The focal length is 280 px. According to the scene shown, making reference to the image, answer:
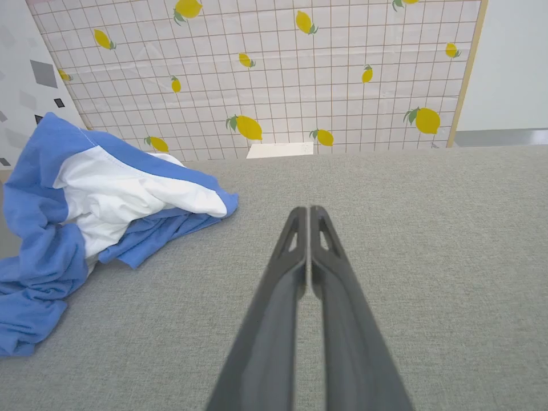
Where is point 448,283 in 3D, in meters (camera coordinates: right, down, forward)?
(0.148, 0.067, 0.225)

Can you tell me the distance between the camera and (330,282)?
0.074m

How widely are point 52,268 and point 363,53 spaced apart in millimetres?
826

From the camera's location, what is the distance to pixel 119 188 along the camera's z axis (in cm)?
25.7

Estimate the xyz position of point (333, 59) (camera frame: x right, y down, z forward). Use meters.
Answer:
(0.170, -0.421, 0.773)

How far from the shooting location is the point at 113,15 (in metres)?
0.772

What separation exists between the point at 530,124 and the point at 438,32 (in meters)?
0.635

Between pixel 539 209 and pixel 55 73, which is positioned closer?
pixel 539 209

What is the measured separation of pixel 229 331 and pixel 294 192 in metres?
0.187

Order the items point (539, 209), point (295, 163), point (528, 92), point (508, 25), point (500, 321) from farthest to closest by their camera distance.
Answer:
point (528, 92)
point (508, 25)
point (295, 163)
point (539, 209)
point (500, 321)

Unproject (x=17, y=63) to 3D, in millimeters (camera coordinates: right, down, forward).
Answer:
(-799, -444, 881)

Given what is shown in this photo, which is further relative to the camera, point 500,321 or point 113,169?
point 113,169

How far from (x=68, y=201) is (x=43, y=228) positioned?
3.4 cm

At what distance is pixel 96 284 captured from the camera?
0.288 m

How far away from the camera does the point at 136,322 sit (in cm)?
24.7

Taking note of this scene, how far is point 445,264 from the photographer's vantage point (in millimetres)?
239

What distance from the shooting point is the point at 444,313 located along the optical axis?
208 mm

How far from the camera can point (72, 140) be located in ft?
0.823

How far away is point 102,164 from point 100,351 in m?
0.158

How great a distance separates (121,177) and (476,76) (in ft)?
3.735

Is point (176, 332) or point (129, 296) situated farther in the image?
point (129, 296)

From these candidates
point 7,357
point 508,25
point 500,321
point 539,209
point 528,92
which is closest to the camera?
point 500,321

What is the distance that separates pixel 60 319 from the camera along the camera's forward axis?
0.263 m
